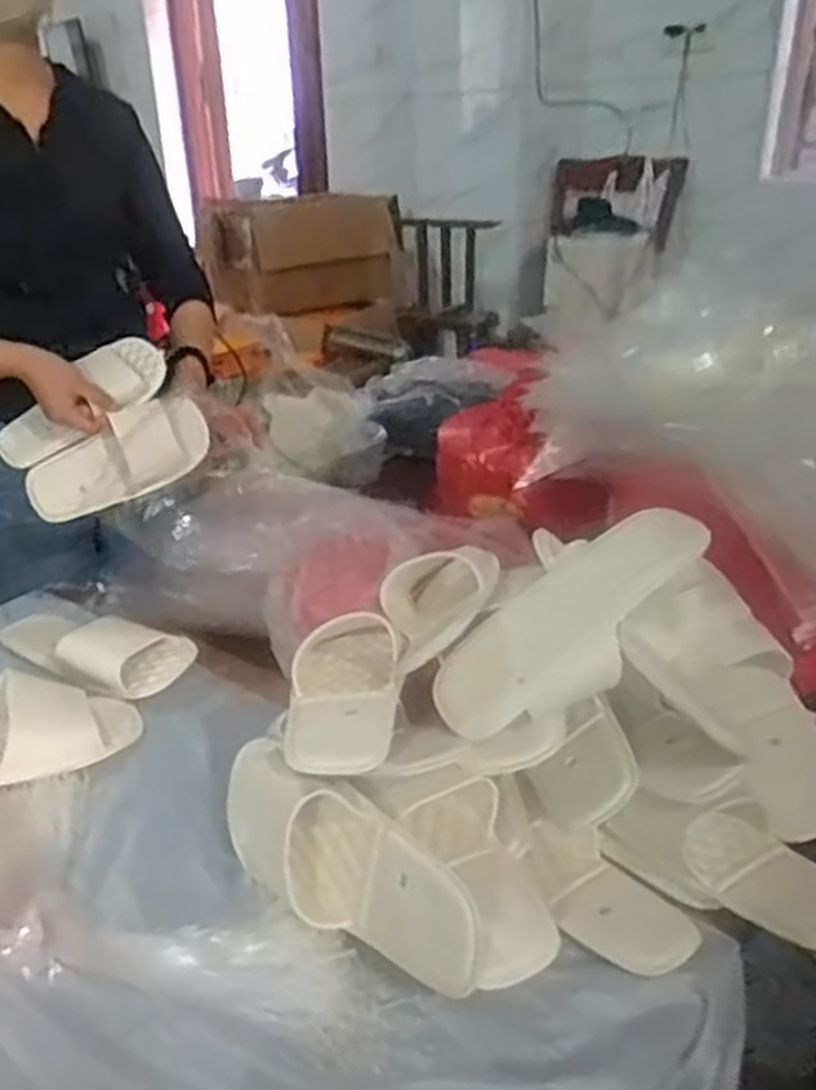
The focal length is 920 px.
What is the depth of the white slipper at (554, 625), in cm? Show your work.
Edge pixels: (451, 731), (700, 522)
Real size across the view ≈ 24.9 cm
Size in the image = sqrt((700 - 451)^2 + (731 - 522)^2) = 325 px
Depth = focal length * real size / size in the image = 920 * 24.9 / 325 = 70.5 cm
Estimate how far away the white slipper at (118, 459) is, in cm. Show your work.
Edge pixels: (30, 502), (205, 419)
Real size across the view ≈ 24.4 cm
Size in the image = sqrt((205 - 30)^2 + (502 - 419)^2) = 194 px
Depth = focal length * real size / size in the image = 920 * 24.4 / 194 = 115.7 cm
